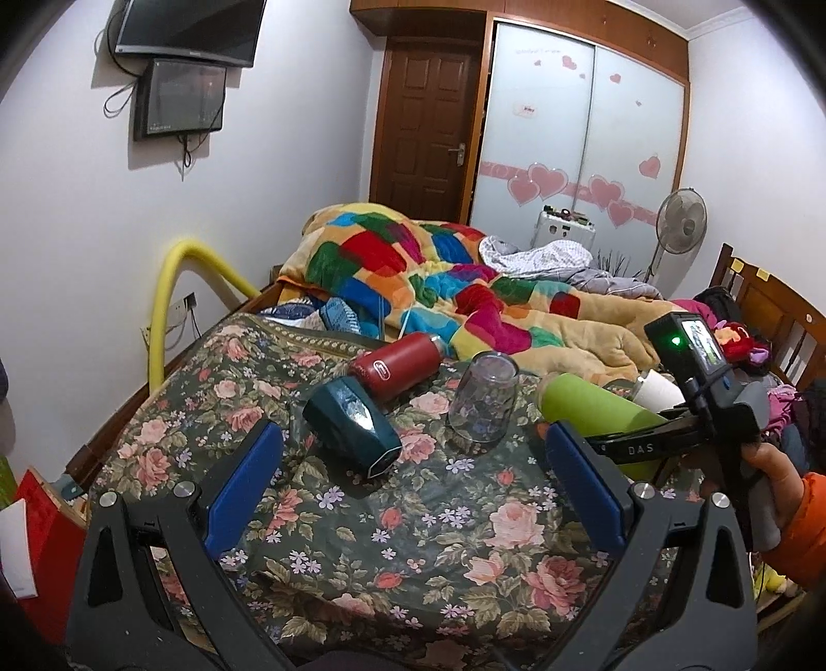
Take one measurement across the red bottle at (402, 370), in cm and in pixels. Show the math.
True span ≈ 5.7 cm
Endpoints: (390, 344), (410, 387)
Span in pixels = sqrt((410 - 390)^2 + (387 - 344)^2) = 47 px
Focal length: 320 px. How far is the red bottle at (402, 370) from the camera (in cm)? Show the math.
Distance from the camera = focal length * true span / span in pixels = 320 * 5.7 / 47 = 38.8 cm
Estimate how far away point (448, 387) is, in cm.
41.7
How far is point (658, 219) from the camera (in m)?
1.343
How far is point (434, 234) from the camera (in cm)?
109.6
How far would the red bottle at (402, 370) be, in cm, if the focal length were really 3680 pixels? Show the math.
Distance from the camera = focal length * true span / span in pixels = 3680 * 5.7 / 47 = 446.3 cm
